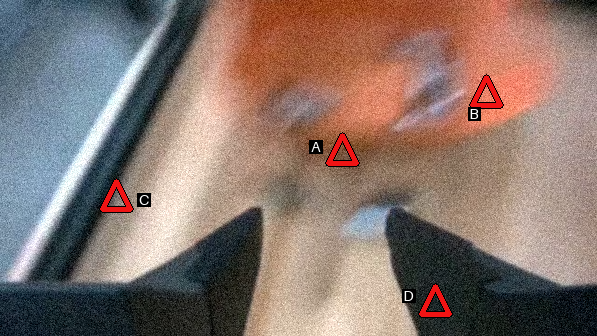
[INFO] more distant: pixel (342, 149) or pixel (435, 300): pixel (342, 149)
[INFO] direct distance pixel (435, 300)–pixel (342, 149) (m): 0.180
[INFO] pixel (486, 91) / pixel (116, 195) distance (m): 0.301
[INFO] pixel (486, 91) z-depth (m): 0.237
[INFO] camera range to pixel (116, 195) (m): 0.232
